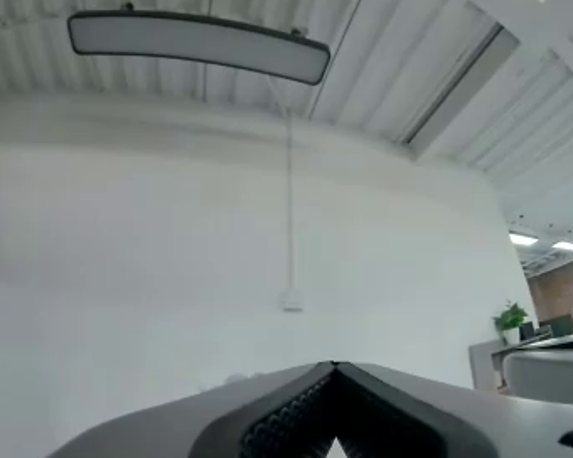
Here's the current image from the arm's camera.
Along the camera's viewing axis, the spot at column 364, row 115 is 67.2 inches out.
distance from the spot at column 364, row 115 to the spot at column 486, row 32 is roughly 38.8 inches
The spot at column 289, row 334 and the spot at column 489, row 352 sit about 42.8 inches from each other.
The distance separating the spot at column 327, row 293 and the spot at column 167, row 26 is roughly 54.4 inches.
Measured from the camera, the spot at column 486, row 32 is 38.9 inches away.
